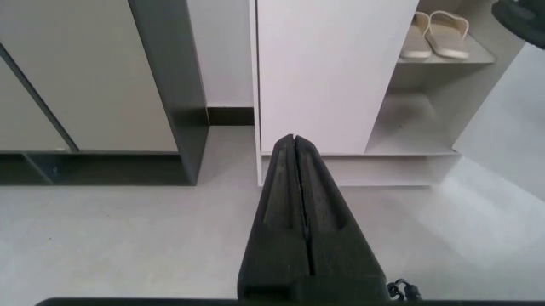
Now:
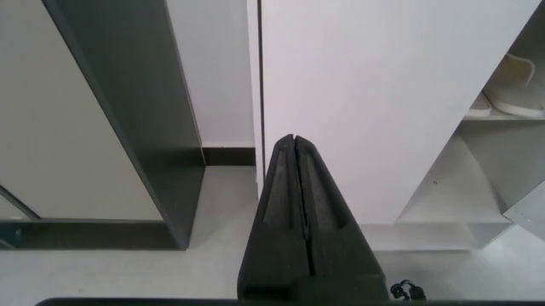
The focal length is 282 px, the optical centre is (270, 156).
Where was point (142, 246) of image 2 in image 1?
[158, 183]
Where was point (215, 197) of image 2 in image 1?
[218, 149]
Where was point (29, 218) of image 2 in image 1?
[70, 149]
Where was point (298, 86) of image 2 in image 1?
[282, 22]
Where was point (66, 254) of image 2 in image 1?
[95, 191]
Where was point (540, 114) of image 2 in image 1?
[468, 55]
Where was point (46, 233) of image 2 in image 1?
[78, 173]
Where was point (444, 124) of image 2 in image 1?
[388, 54]
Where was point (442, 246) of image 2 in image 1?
[407, 182]
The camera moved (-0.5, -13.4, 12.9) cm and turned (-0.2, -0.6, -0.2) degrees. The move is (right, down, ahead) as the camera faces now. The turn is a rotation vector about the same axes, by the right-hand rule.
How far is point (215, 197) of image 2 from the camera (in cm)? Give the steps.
In image 1: (218, 149)
Lens distortion: small
With the camera's turn undone = (218, 149) rotated by (0.2, 0.6, 0.2) degrees = (221, 148)
Disparity in y = 148 − 197 = -49 px
Pixels from centre = 148 − 156 = -8 px
Depth = (focal length × move down − pixels from centre × move ahead) ÷ disparity = (282 × (-13.4) − (-8) × 12.9) ÷ (-49) = (-3778.8 − (-103.2)) ÷ (-49) = -3675.6 ÷ (-49) = 75.0 cm
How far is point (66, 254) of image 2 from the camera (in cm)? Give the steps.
In image 1: (95, 191)
Lens distortion: small
With the camera's turn undone = (95, 191) rotated by (0.2, 0.6, 0.2) degrees = (99, 189)
Disparity in y = 189 − 254 = -65 px
Pixels from centre = 189 − 156 = 33 px
Depth = (focal length × move down − pixels from centre × move ahead) ÷ disparity = (282 × (-13.4) − 33 × 12.9) ÷ (-65) = (-3778.8 − 425.7) ÷ (-65) = -4204.5 ÷ (-65) = 64.7 cm
